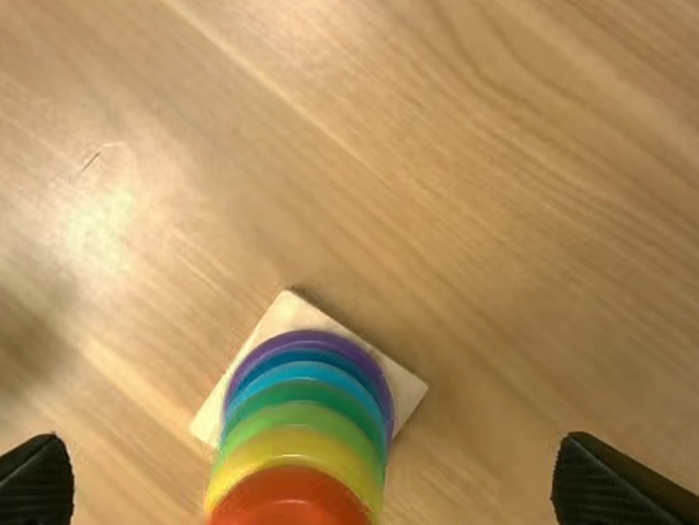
**Distance of the surface at x=620, y=404 from camera < 0.63 meters?
A) Yes B) No**
A

**If I'm looking through this camera, how far away is the surface at x=627, y=61?
A) 0.29 meters B) 0.14 meters**
A

**Can you estimate how far the surface at x=242, y=312 is from the surface at x=174, y=250?
A) 0.05 meters B) 0.21 meters C) 0.10 meters**
A

**Camera-to-surface at x=693, y=94 range?
A) 0.29 meters B) 0.42 meters C) 0.14 meters D) 0.20 meters**
A

**0.1 meters: is the surface at x=174, y=250 farther than that from the camera?
A) No B) Yes**
B

**depth from camera for the surface at x=603, y=114
A) 0.57 meters B) 0.29 meters C) 0.15 meters D) 0.08 meters**
B

